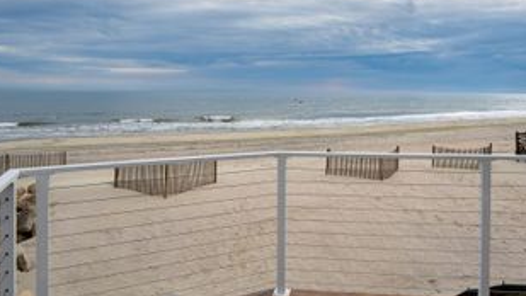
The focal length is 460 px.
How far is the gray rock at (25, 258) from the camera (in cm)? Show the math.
Opposite edges: (21, 244), (21, 272)
True size ~ 37.5 cm
Size in pixels = 272 - 244 = 28 px
Distance = focal length * true size / size in pixels = 460 * 37.5 / 28 = 616.1 cm
